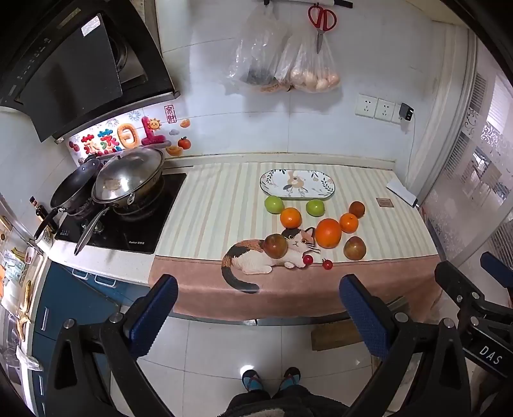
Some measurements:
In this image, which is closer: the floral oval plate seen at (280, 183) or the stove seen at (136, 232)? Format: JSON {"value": "stove"}
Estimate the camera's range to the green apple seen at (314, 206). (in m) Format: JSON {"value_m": 0.608}
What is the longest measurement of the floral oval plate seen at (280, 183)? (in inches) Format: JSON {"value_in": 11.1}
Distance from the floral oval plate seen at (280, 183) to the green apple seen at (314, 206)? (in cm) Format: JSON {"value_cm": 18.1}
